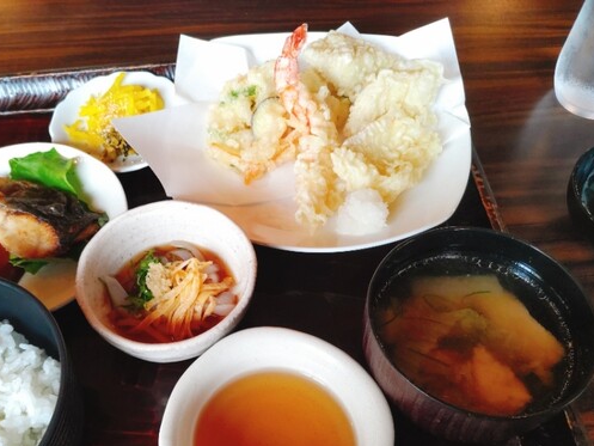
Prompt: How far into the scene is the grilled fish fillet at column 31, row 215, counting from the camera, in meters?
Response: 0.432

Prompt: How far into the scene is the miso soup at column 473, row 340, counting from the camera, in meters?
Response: 0.370

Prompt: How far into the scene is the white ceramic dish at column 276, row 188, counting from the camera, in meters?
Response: 0.481

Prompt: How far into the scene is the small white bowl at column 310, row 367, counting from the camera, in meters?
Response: 0.364

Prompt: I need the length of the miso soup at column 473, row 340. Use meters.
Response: 0.095

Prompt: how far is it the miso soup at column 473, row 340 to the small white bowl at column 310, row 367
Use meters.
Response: 0.080

